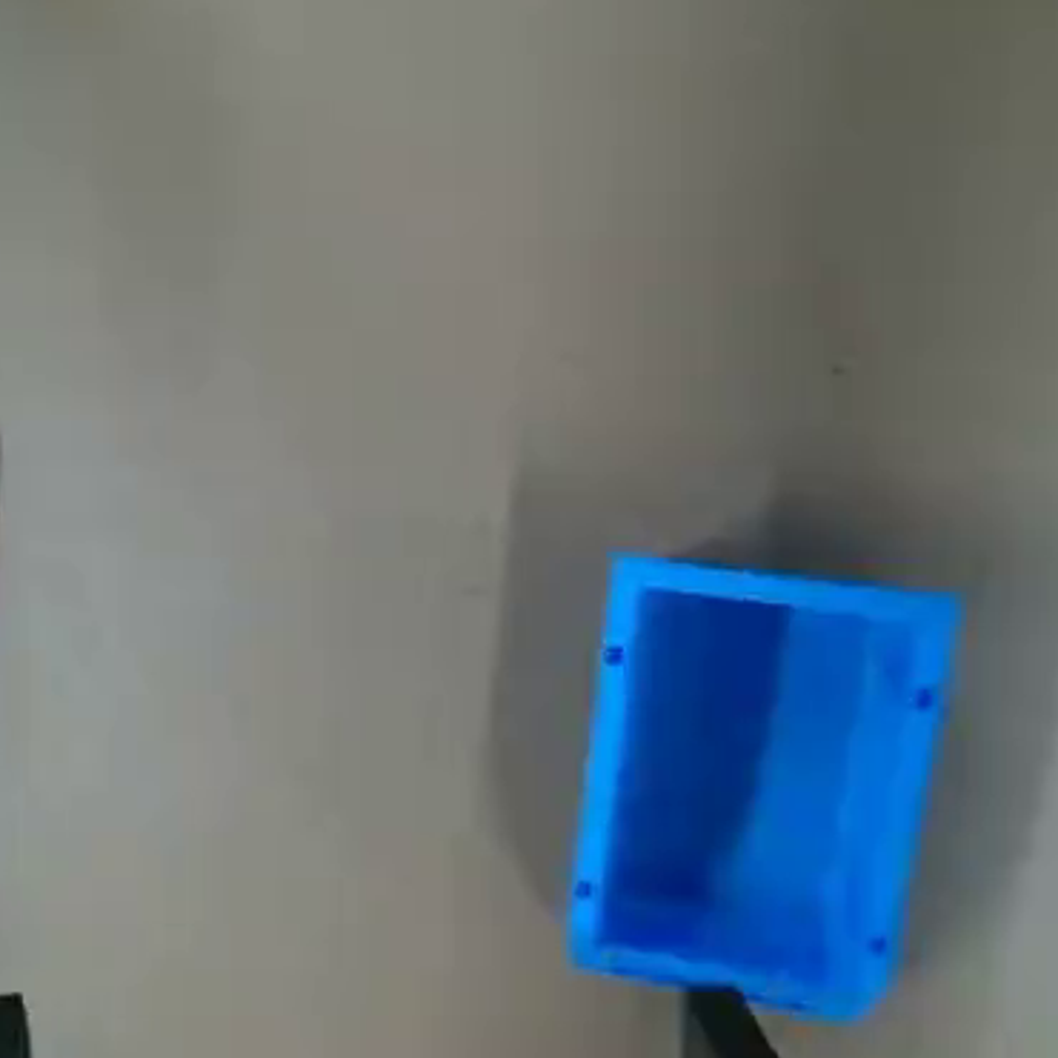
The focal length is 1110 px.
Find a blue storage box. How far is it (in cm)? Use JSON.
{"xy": [770, 704], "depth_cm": 45.1}
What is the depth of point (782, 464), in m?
0.438
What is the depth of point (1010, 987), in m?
0.445
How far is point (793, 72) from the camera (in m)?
0.414
